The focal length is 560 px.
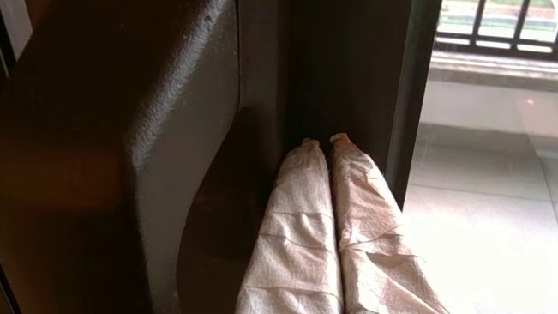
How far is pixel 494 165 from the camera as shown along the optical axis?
183.3cm

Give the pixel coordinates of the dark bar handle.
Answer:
(103, 174)

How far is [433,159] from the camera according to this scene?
6.125ft

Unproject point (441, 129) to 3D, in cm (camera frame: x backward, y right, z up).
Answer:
(-191.3, 55.7, 9.0)

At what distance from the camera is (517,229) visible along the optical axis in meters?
1.611

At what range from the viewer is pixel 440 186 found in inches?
69.38

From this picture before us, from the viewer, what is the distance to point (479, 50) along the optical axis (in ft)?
6.269

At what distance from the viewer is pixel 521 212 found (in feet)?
5.447

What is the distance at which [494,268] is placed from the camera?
4.923 ft

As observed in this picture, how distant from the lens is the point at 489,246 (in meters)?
1.562
